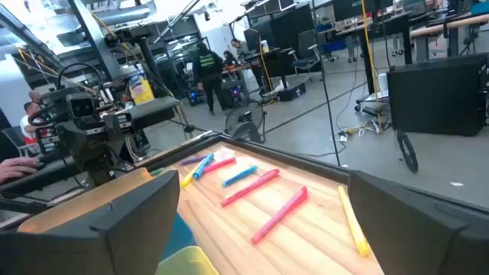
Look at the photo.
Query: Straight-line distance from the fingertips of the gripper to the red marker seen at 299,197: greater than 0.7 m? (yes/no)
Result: no
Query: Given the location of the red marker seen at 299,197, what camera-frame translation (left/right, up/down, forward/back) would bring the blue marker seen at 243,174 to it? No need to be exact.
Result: right 0.09 m, down 0.02 m, back 0.14 m
